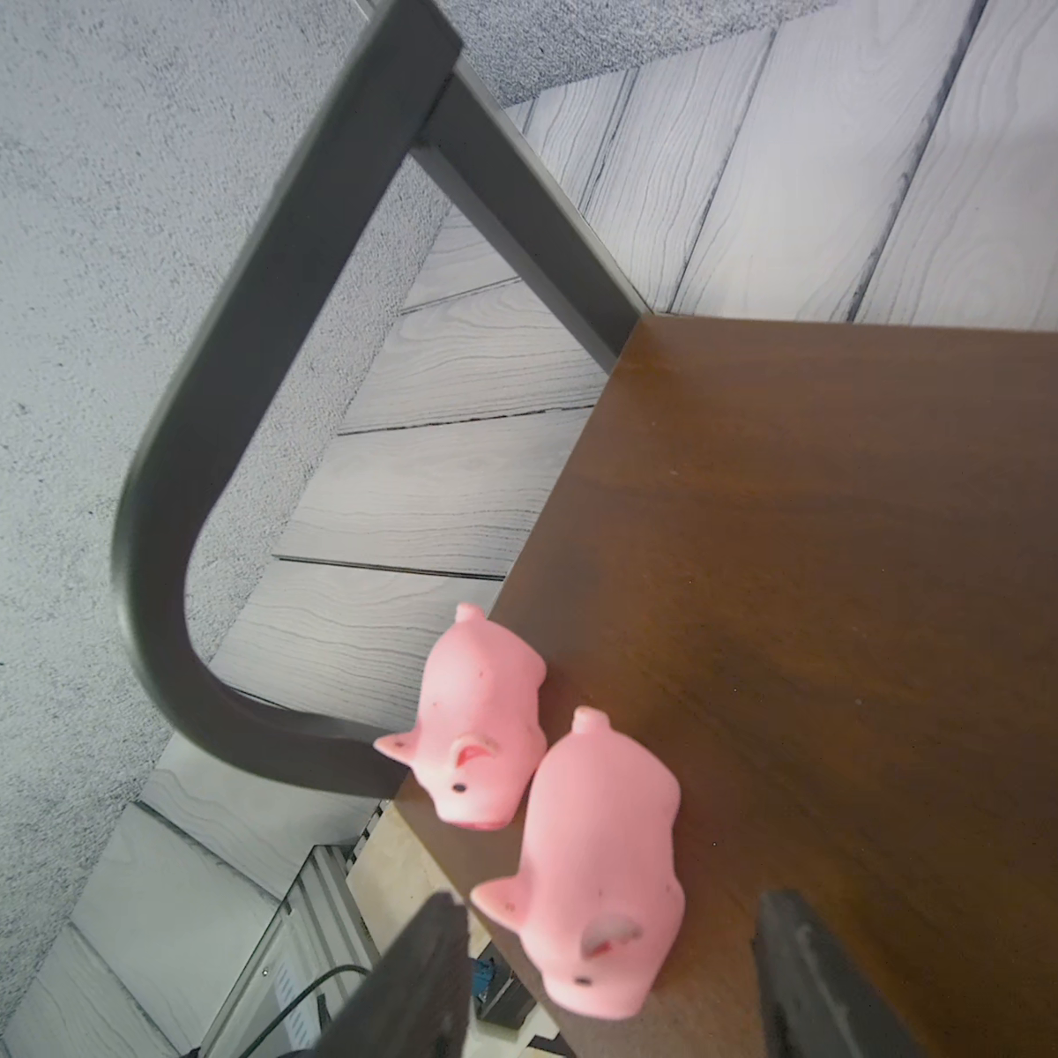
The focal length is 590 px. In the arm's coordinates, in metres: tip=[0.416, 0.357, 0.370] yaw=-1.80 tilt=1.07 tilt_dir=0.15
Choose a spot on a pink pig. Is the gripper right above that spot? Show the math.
Pink pig: pixel (594, 897)
Spot straight below the gripper: (721, 897)
Gap right in the image ~ -0.012 m
Gap up in the image ~ 0.000 m
Image right, in the arm's axes = (cos(yaw), sin(yaw)) = (cos(-1.80), sin(-1.80)) = (-0.227, -0.974)
Image up, in the arm's axes = (-sin(yaw), cos(yaw)) = (0.974, -0.227)
Move = gap right * image right + gap up * image up = -0.012 * (-0.227, -0.974) + 0.000 * (0.974, -0.227) = (0.003, 0.012) m
New position = tip + move = (0.416, 0.357) + (0.003, 0.012) = (0.419, 0.369) m
Distance to move = sqrt(0.003**2 + 0.012**2) = 0.012 m
Lined up (within 0.02 m)? 0.012 < 0.02, so yes
